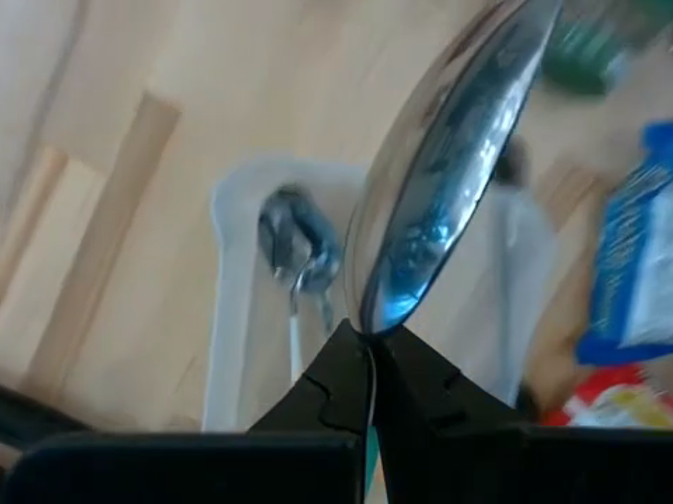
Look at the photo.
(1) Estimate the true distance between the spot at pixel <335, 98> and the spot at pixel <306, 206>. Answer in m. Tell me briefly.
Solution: Around 0.062 m.
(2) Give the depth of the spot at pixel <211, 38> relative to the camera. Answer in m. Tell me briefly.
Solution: About 0.245 m from the camera.
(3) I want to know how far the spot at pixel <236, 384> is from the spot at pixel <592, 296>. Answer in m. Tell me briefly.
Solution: 0.219 m or so.
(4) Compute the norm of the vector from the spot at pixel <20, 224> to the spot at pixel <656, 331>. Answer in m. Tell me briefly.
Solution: Around 0.360 m, point to point.
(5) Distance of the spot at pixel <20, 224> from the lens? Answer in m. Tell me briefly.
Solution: Close to 0.258 m.
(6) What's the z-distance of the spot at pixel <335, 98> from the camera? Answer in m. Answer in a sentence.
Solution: I'd say 0.252 m.
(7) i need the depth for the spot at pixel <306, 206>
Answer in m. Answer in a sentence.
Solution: I'd say 0.249 m.
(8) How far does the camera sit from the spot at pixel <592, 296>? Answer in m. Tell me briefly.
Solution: Roughly 0.268 m.
